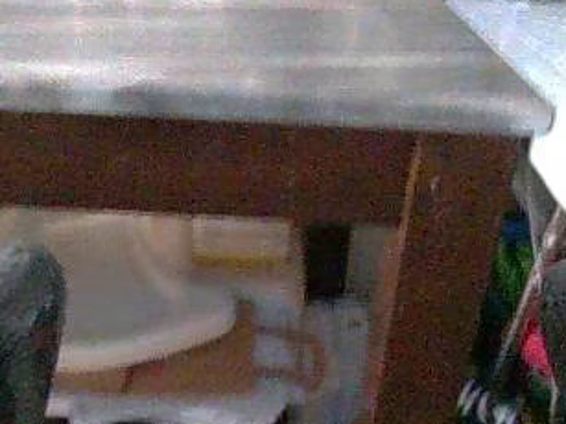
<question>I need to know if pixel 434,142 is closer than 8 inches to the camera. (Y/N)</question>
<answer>N.</answer>
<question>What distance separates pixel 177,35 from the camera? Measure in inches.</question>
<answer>19.7 inches.</answer>
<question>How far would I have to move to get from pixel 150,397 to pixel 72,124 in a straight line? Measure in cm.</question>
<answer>48.1 centimeters.</answer>
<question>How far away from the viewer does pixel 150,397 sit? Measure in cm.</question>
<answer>82.5 centimeters.</answer>
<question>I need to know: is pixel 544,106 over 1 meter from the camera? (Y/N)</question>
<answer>N.</answer>
